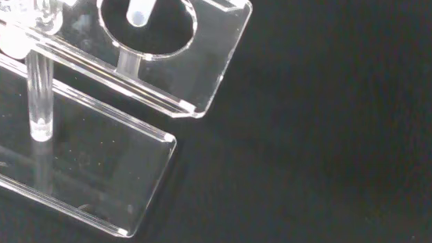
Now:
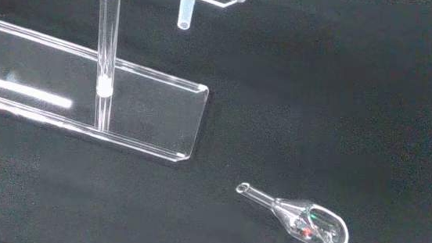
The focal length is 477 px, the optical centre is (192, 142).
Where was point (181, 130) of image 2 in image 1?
[132, 194]
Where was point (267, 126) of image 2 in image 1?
[242, 198]
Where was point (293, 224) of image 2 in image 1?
out of view
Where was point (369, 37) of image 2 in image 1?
[391, 85]
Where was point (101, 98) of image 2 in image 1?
[36, 142]
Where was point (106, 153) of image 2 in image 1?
[29, 219]
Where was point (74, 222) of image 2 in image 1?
out of view
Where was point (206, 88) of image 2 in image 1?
[173, 139]
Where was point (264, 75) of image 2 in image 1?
[252, 125]
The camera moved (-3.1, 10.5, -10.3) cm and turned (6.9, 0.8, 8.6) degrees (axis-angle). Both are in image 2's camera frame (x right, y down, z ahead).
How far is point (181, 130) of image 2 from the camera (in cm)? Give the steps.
Match in image 1: (132, 194)
Lens distortion: small
Without the rotation = (132, 194) rotated by (-6.9, -0.8, -8.6) degrees = (137, 262)
Shift in y = 262 − 130 = 132 px
Pixels from centre = 262 − 142 = 120 px
Depth = (focal length × move down − pixels from centre × move ahead) / shift = (477 × 10.5 − 120 × (-10.3)) / 132 = (5008.5 − (-1236)) / 132 = 6244.5 / 132 = 47.3 cm
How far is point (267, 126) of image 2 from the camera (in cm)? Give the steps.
Match in image 1: (242, 198)
Lens distortion: small
Without the rotation = (242, 198) rotated by (-6.9, -0.8, -8.6) degrees = (249, 249)
Shift in y = 249 − 126 = 123 px
Pixels from centre = 249 − 142 = 107 px
Depth = (focal length × move down − pixels from centre × move ahead) / shift = (477 × 10.5 − 107 × (-10.3)) / 123 = (5008.5 − (-1102.1)) / 123 = 6110.6 / 123 = 49.7 cm
